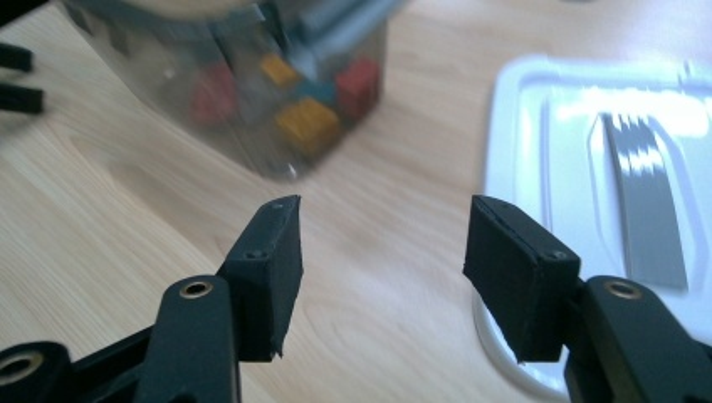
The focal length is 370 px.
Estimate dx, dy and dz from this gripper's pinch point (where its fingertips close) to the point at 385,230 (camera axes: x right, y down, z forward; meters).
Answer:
(0.010, 0.012, 0.114)

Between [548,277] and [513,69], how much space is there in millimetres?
253

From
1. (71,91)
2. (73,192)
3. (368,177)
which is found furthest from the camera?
(71,91)

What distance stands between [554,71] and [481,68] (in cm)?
5.5

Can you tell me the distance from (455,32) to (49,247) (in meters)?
0.36

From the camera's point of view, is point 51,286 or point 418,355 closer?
point 418,355

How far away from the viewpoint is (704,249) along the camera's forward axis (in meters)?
0.19

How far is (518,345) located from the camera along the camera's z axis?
77mm

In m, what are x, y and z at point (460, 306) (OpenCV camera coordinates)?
(0.057, 0.057, 0.196)

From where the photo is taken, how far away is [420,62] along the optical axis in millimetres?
313

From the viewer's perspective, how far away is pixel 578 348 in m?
0.07

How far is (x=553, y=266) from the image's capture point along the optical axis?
69mm

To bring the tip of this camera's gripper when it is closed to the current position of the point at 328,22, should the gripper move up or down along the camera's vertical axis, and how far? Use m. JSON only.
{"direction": "up", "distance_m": 0.090}

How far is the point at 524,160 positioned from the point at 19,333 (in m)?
0.33

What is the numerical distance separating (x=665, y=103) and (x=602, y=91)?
4.0cm

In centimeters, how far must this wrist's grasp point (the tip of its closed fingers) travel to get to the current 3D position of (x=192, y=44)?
10.3

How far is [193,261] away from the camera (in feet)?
0.76

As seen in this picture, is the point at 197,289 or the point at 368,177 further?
the point at 368,177

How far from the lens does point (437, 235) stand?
0.22m

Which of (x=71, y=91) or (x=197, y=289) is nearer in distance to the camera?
(x=197, y=289)

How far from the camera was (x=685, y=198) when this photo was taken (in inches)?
8.29

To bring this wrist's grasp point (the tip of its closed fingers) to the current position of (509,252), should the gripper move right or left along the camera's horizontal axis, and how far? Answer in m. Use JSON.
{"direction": "right", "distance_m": 0.025}

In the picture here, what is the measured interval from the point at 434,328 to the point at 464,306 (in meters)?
0.02

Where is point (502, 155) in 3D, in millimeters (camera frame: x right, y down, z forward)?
(96, -30, 236)

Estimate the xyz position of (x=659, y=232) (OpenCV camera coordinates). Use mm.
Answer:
(165, 17, 197)

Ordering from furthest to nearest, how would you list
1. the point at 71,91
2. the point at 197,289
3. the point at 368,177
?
the point at 71,91 → the point at 368,177 → the point at 197,289

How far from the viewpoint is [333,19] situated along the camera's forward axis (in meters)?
0.17
